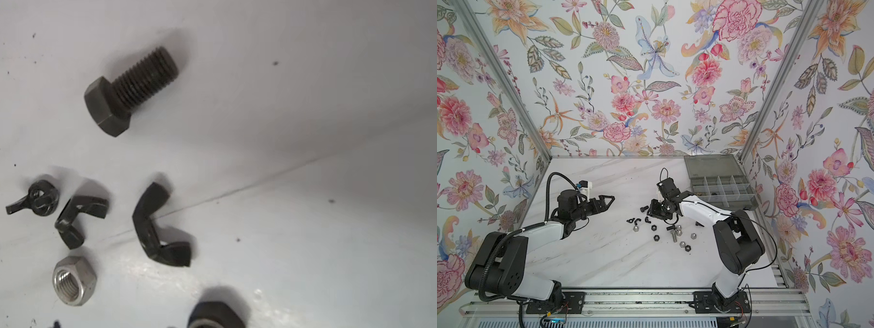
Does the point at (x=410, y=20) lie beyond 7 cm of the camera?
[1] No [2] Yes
[2]
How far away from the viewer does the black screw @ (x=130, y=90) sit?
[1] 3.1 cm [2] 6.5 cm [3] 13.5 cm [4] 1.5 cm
[3]
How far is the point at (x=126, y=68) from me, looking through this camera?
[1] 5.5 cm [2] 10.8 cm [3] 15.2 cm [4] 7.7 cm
[3]
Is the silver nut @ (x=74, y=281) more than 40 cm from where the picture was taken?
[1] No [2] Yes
[1]
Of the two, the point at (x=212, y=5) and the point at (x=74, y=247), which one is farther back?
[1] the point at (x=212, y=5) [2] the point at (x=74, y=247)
[2]
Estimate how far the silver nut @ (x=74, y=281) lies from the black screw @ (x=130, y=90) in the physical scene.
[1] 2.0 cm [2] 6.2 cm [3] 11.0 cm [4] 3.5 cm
[3]
